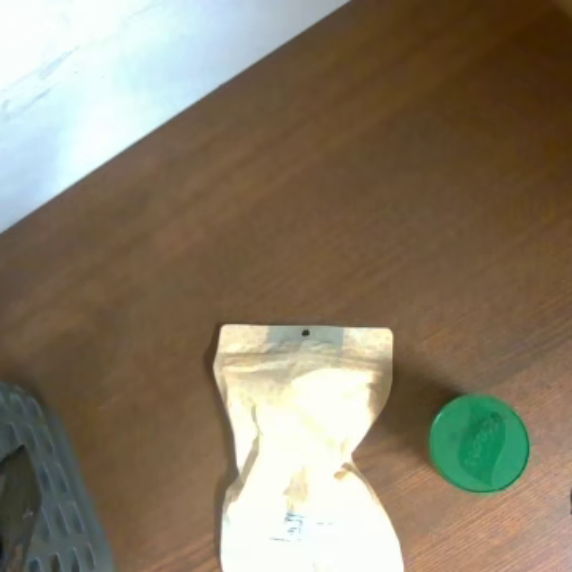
Query: After releasing the green-lidded jar, which way in the camera image should the wrist move to get to the cream pouch, right or left?
A: right
B: left
Result: B
Query: If this photo were flipped top to bottom, which half would the green-lidded jar appear in, left or right?
A: right
B: left
Result: A
